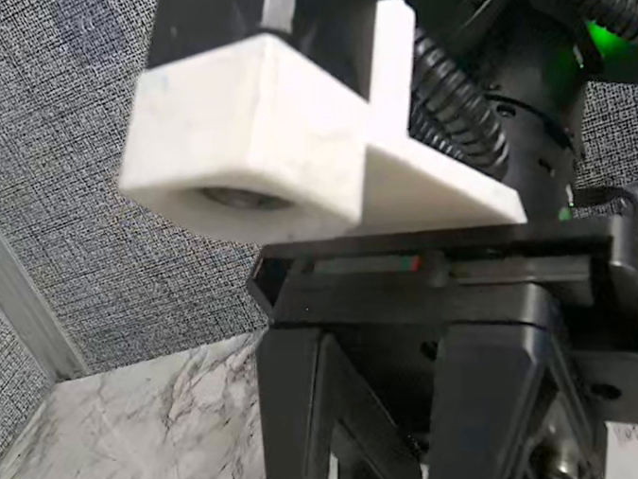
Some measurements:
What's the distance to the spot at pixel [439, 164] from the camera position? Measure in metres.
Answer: 0.119 m or so.
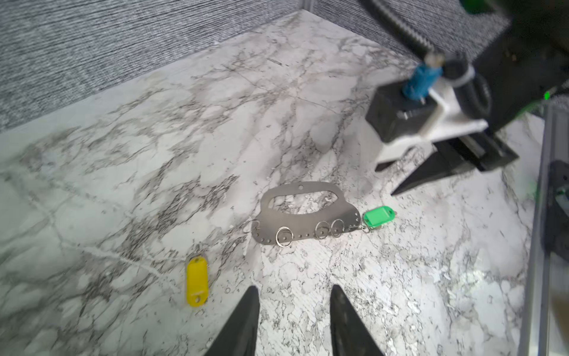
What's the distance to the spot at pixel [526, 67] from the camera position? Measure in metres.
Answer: 0.136 m or so.
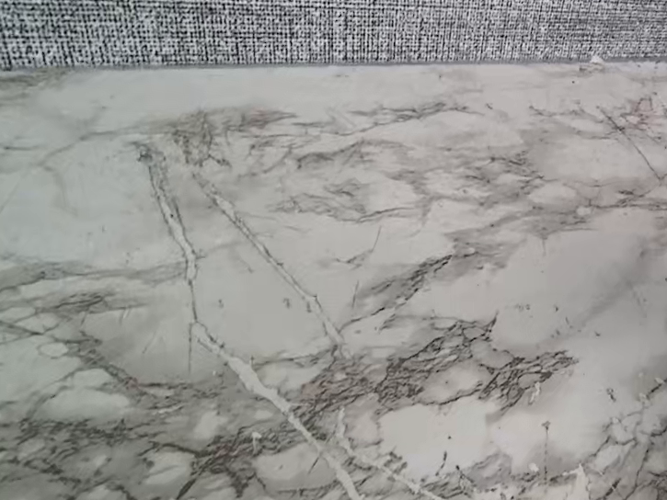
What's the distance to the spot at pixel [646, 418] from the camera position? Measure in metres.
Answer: 0.328 m or so.
